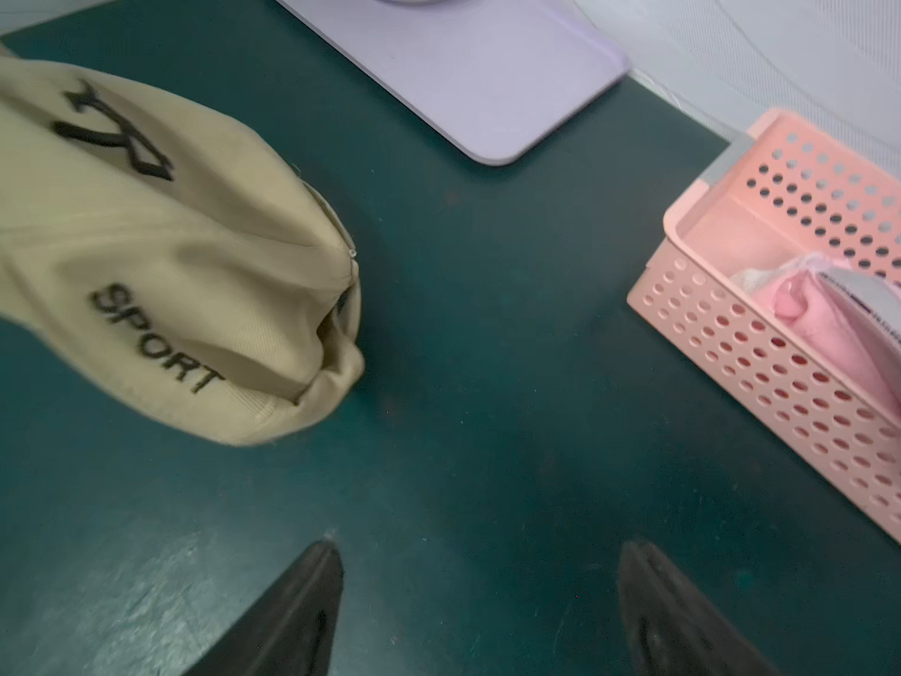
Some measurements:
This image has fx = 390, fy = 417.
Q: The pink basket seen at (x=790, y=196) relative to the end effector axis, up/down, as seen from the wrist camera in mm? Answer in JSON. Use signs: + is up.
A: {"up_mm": 37}
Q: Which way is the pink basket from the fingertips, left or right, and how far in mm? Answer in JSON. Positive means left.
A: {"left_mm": -298}
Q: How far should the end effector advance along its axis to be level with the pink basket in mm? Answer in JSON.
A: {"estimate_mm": 332}
